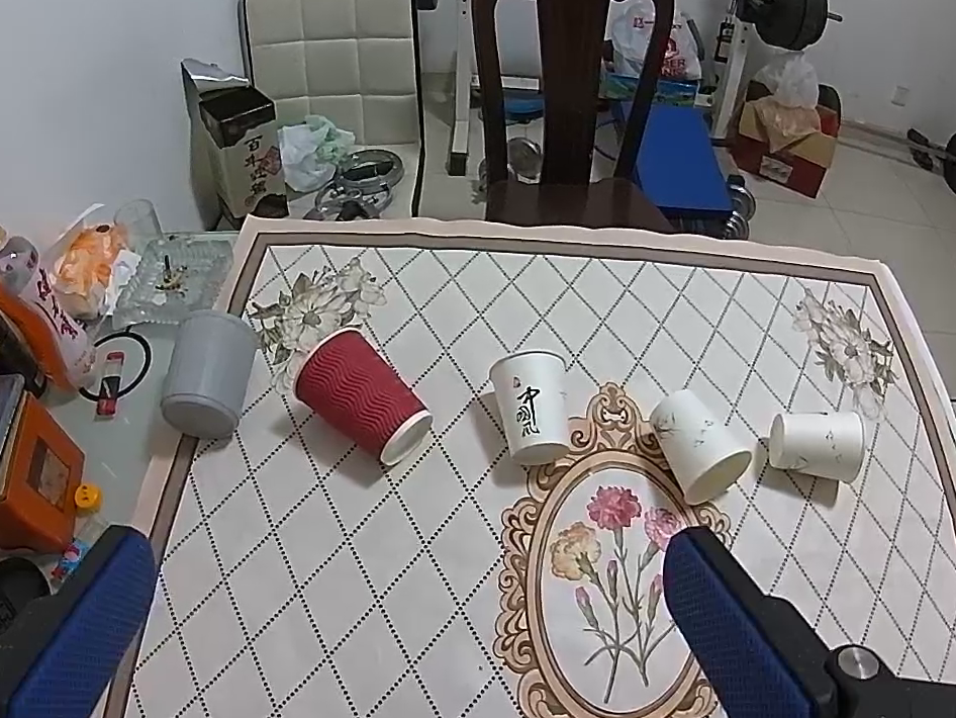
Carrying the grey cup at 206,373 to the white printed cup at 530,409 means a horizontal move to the right in the frame.
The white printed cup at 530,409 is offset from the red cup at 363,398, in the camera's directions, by 14.5 cm to the right, 0.9 cm down and 0.5 cm back.
